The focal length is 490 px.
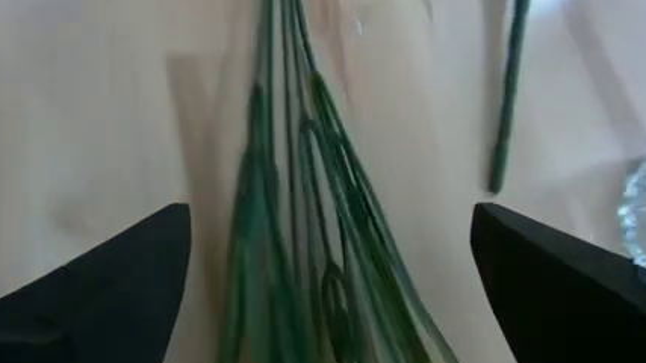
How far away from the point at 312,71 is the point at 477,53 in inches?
2.62

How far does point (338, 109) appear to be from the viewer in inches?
6.44

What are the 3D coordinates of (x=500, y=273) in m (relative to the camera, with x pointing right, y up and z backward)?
(0.034, -0.017, -0.098)

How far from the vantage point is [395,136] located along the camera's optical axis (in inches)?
6.62

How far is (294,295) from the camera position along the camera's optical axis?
143mm

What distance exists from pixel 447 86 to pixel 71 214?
0.428ft

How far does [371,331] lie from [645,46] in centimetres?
17.2

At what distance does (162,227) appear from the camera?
0.296ft

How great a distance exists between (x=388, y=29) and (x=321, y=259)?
0.285 ft

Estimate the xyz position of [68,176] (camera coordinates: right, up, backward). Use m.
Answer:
(-0.072, 0.001, -0.136)

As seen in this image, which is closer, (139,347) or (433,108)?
(139,347)

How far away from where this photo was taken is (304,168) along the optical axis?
0.153 meters

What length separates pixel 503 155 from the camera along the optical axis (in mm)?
177

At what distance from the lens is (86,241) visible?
134 mm

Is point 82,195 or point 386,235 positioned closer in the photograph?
point 82,195

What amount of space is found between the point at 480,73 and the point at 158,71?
0.379 feet

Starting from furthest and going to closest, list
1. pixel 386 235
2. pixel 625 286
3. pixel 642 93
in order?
pixel 642 93, pixel 386 235, pixel 625 286

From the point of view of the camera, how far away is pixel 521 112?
0.185 m

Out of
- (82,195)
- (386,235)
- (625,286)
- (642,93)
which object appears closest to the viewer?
(625,286)

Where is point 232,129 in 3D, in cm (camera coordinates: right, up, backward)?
(-2.9, 1.6, -15.2)

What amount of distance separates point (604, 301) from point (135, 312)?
6.9 cm

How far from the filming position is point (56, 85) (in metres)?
0.140

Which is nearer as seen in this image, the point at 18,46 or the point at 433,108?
the point at 18,46
